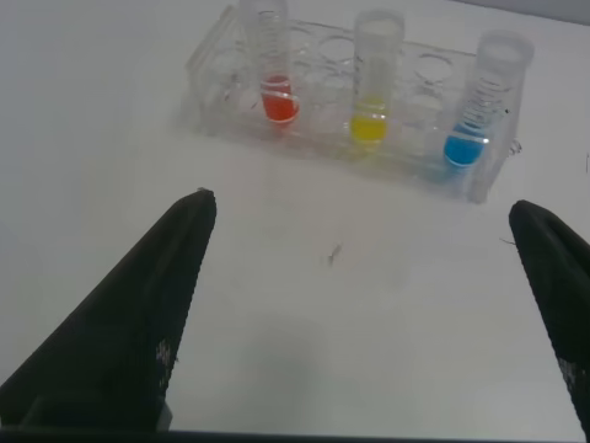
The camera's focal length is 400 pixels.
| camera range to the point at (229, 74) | 39 centimetres |
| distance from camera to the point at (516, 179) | 31 centimetres |
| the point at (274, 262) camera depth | 29 centimetres |
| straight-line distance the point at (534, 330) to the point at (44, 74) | 49 centimetres |
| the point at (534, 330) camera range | 25 centimetres |
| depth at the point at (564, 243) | 9 centimetres |
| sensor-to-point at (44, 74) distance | 41 centimetres |
